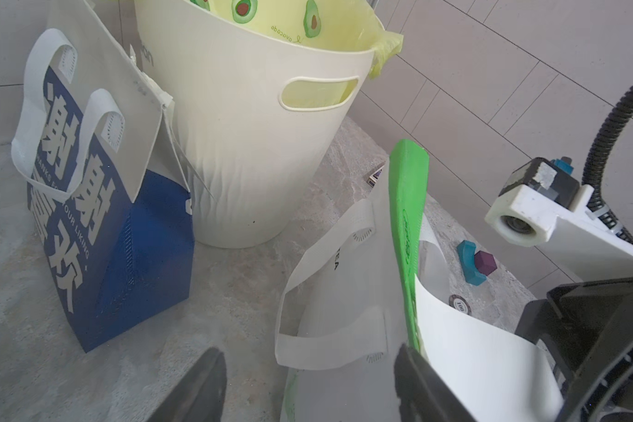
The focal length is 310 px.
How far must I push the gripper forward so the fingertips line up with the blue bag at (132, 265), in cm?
14.7
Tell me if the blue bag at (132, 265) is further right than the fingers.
No.
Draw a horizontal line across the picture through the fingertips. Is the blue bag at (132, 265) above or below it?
Above.
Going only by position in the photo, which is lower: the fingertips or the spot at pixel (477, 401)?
The spot at pixel (477, 401).
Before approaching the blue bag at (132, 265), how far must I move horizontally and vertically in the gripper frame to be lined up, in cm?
left 15.7 and down 9.4
